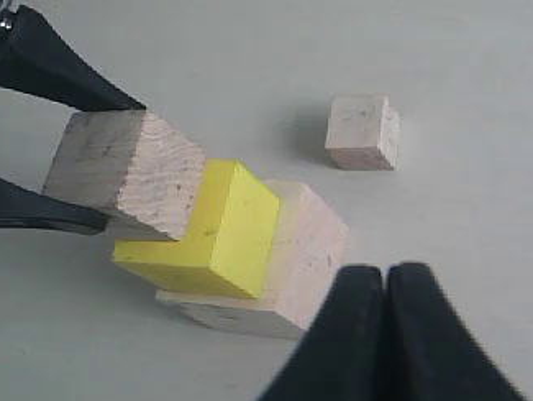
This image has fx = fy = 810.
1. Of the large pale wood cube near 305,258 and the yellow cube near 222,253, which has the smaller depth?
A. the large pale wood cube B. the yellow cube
B. the yellow cube
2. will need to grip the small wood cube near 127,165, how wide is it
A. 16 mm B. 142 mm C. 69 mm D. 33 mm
C. 69 mm
